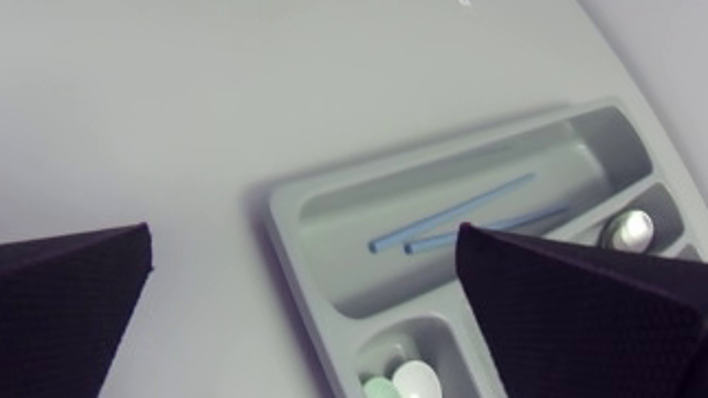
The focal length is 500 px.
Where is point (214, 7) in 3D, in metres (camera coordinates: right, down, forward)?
(-0.104, -0.142, 0.344)

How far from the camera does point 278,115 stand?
32.7cm

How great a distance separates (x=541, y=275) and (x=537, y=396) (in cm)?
2.1

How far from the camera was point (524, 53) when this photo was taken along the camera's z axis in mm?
495

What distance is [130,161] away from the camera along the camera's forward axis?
26.7cm

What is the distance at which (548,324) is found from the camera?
2.90 inches

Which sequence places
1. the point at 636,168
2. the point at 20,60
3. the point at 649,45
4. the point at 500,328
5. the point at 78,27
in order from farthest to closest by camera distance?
the point at 649,45
the point at 636,168
the point at 78,27
the point at 20,60
the point at 500,328

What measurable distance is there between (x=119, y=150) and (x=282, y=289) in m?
0.123

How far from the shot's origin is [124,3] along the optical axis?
1.020ft

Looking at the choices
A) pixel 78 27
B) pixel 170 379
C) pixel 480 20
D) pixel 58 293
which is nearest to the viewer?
pixel 58 293

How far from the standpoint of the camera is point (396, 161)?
29.6 cm

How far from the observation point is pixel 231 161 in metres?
0.297

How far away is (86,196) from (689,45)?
68.2cm

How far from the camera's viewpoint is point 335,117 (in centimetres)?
34.7

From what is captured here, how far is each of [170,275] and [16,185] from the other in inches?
3.92

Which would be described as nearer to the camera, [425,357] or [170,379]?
[170,379]

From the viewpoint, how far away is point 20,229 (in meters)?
0.222

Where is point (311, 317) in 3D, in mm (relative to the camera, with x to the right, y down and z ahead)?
(-20, 59, 243)

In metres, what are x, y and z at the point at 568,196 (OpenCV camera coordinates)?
(0.190, 0.004, 0.417)

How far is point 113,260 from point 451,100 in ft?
1.182

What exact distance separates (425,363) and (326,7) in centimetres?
28.9

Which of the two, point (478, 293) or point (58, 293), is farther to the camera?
point (478, 293)

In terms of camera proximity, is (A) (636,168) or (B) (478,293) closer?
(B) (478,293)
